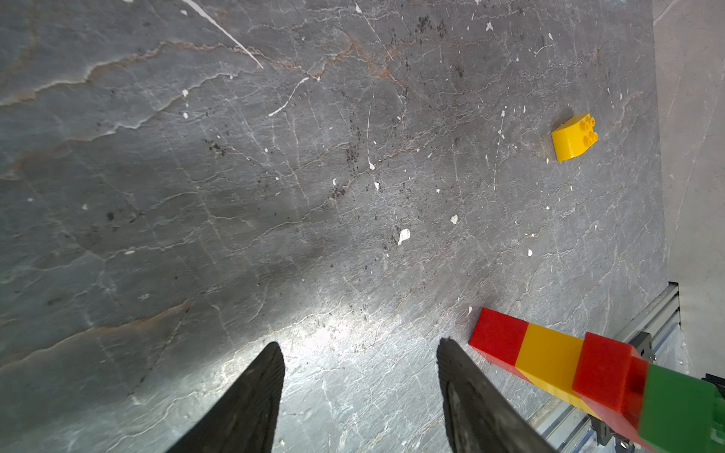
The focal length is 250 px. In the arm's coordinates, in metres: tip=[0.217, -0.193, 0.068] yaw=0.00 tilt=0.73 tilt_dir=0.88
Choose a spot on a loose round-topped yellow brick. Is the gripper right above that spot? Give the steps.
Loose round-topped yellow brick: pixel (572, 137)
Spot straight below the gripper: (313, 318)
Offset right in the image ≈ 0.274 m
Offset up in the image ≈ 0.139 m
Image right, in the arm's axes = (cos(yaw), sin(yaw)) = (cos(0.00), sin(0.00)) = (1.000, 0.000)
Image up, in the arm's axes = (-sin(yaw), cos(yaw)) = (0.000, 1.000)
Move = offset right · image right + offset up · image up = 0.274 · (1.000, 0.000) + 0.139 · (0.000, 1.000) = (0.274, 0.139) m
Target = tip + move = (0.217, -0.193) + (0.274, 0.139) = (0.491, -0.054) m
Length of the move = √(0.274² + 0.139²) = 0.307 m
Lined up (within 0.02 m)? 0.307 ≥ 0.02, so no
